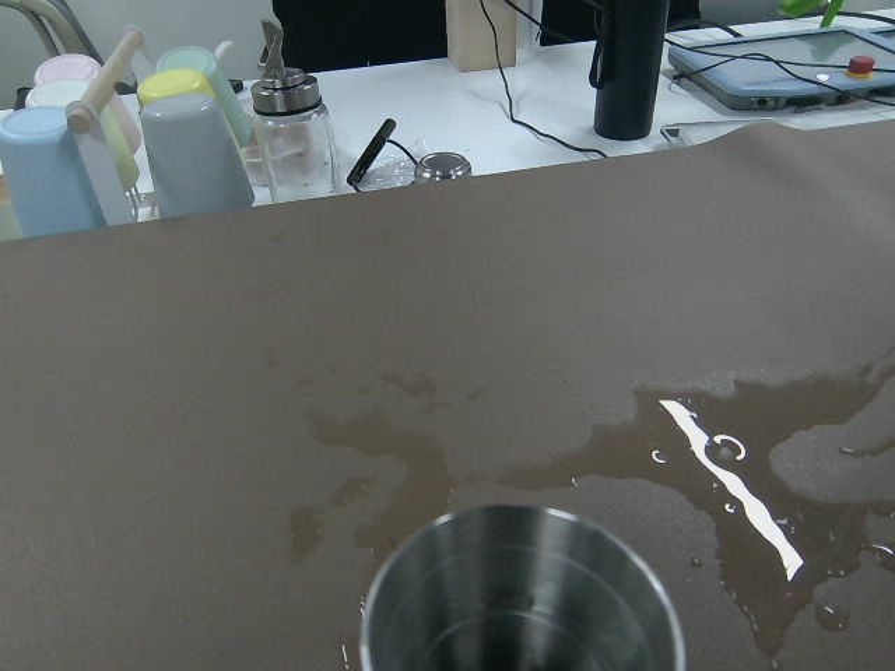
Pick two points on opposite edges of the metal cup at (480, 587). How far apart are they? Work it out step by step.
True span ≈ 8.1 cm
Edge pixels: (371, 587), (663, 587)
Span in the image = 663 − 371 = 292 px
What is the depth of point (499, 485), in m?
0.264
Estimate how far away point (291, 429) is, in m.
0.294
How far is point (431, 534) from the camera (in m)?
0.194
